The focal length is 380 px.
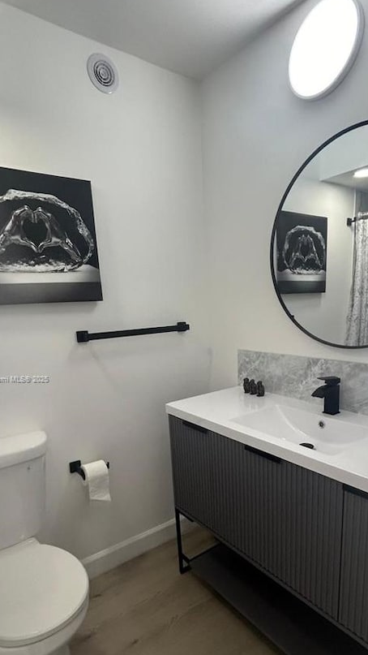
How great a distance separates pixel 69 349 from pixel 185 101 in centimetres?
141

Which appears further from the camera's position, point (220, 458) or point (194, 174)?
point (194, 174)

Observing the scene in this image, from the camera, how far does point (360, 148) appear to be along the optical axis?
4.82 feet

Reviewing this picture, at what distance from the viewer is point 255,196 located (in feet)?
6.30

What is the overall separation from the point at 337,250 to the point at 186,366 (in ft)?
3.39

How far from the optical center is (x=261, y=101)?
6.08ft

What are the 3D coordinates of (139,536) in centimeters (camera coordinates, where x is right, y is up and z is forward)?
(-25, -119, 203)

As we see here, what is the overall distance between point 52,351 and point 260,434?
999mm

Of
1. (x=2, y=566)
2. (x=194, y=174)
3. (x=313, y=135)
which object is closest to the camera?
(x=2, y=566)

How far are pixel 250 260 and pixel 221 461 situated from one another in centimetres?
101

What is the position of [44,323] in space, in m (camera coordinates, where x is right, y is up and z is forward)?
(-0.61, 0.00, 1.72)

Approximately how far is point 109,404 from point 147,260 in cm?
76

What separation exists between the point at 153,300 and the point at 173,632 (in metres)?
1.57

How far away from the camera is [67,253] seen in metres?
1.75

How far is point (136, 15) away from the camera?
169 centimetres

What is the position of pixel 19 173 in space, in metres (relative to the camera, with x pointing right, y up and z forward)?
(-0.65, 0.60, 1.65)

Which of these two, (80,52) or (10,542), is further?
(80,52)

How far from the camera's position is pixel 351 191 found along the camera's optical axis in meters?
1.50

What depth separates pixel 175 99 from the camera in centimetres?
211

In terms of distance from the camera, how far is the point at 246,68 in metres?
1.91

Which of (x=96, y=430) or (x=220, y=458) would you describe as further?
(x=96, y=430)

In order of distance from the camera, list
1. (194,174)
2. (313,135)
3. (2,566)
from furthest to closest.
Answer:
(194,174) > (313,135) > (2,566)

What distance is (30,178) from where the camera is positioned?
1675mm
